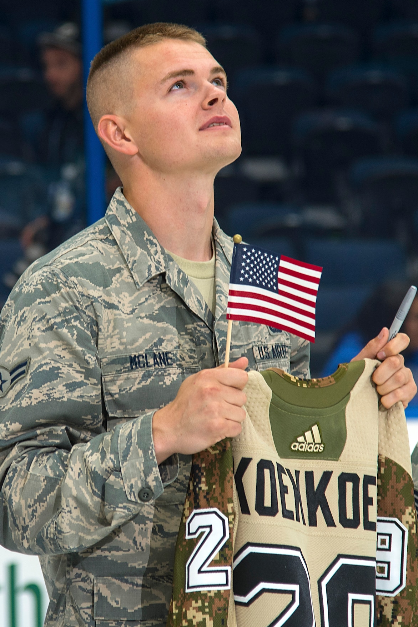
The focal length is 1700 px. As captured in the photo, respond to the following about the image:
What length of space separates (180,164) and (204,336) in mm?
328

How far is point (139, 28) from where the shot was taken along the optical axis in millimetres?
3489

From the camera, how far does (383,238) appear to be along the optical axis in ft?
31.4

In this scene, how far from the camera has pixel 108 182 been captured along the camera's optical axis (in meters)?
7.47

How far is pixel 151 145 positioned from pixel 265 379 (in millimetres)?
570

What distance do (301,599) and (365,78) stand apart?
375 inches

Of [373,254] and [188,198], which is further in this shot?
[373,254]

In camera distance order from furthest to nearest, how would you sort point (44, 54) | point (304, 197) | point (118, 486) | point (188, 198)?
point (304, 197) → point (44, 54) → point (188, 198) → point (118, 486)

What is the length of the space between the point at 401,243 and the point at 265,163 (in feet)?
7.25

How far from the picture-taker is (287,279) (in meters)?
3.07

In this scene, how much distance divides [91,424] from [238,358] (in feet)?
1.41

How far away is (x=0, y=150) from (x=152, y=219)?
5.25 m

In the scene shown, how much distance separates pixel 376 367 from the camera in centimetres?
309

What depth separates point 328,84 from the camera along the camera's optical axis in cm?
1242

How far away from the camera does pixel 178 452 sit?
2709 millimetres

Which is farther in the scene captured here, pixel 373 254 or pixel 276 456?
pixel 373 254

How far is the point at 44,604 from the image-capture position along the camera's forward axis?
181 inches

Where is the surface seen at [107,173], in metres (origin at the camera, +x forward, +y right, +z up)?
(7.52, -0.45, 0.62)

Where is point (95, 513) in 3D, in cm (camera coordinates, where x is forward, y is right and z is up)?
(269, -18, -32)

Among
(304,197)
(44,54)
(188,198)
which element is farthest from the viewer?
(304,197)

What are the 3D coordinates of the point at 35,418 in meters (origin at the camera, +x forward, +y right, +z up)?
(2.80, -0.29, -0.17)

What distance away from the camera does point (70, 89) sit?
760 centimetres

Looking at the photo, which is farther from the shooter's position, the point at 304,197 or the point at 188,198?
the point at 304,197
